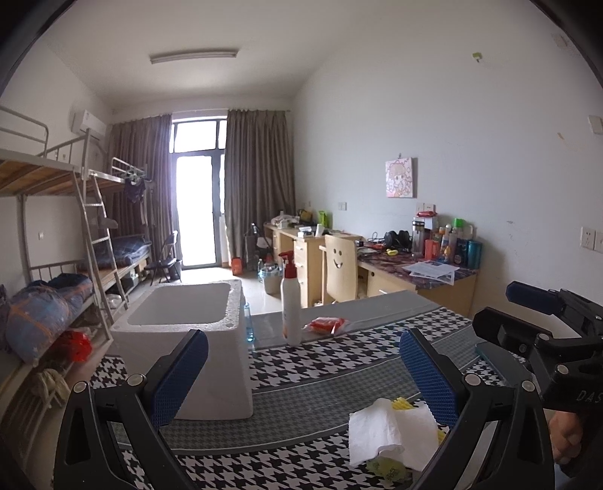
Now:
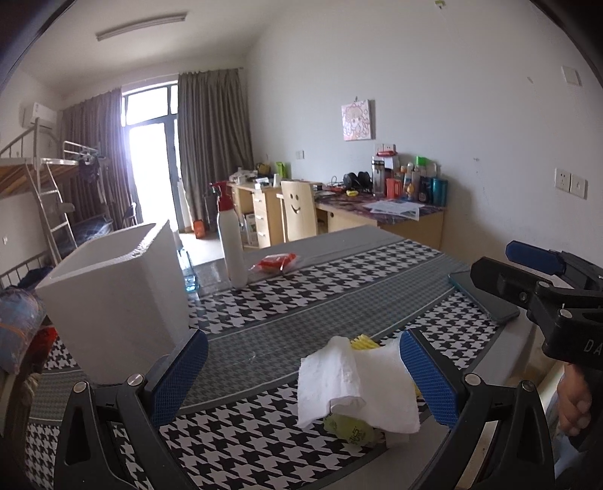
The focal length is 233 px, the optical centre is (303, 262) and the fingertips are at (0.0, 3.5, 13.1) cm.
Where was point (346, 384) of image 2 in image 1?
[391, 436]
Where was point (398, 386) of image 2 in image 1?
[426, 439]
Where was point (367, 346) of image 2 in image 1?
[404, 407]
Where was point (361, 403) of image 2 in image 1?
[401, 450]
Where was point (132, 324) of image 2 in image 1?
[214, 378]
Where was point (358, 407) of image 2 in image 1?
[398, 452]
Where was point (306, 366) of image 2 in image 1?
[354, 420]
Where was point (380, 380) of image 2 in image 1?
[414, 433]
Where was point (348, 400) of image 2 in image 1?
[392, 447]
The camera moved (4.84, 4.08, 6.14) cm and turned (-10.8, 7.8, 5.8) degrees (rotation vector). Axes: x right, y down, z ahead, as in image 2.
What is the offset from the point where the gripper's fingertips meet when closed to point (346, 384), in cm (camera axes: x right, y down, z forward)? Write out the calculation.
Same point in image 1: (391, 436)
Lens distortion: too large to triangulate
Depth ≈ 16.4 cm
Right of the camera ≈ 3.4 cm
Down from the camera ≈ 9.7 cm
From the fingertips = (right, down, depth) - fingertips = (3.4, 9.7, 16.4) - (0.0, 3.5, 13.1) = (3.4, 6.2, 3.3) cm
Would closing now pinch that exact spot? no
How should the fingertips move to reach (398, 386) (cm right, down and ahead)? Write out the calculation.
Same point in image 1: (426, 439)
Lens distortion: too large to triangulate
Depth ≈ 18.0 cm
Right of the camera ≈ 8.8 cm
Down from the camera ≈ 11.5 cm
From the fingertips = (right, down, depth) - fingertips = (8.8, 11.5, 18.0) - (0.0, 3.5, 13.1) = (8.8, 8.0, 4.9) cm
Would closing now pinch that exact spot? no
